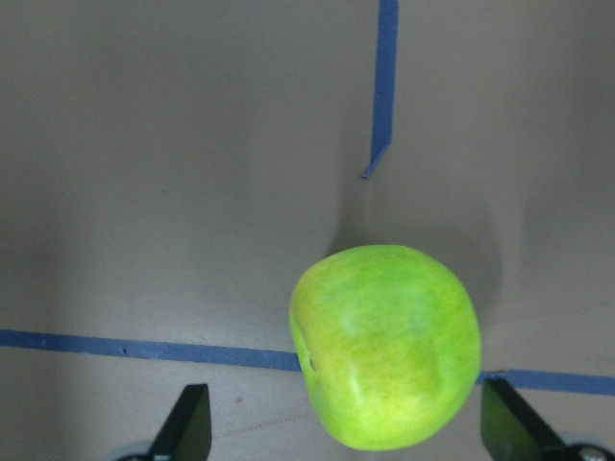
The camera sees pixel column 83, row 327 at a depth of 25.3 centimeters.
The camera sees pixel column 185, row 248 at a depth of 24.2 centimeters.
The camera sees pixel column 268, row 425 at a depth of 24.5 centimeters.
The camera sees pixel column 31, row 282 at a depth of 25.5 centimeters.
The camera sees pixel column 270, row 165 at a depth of 23.3 centimeters.
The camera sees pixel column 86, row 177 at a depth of 24.5 centimeters.
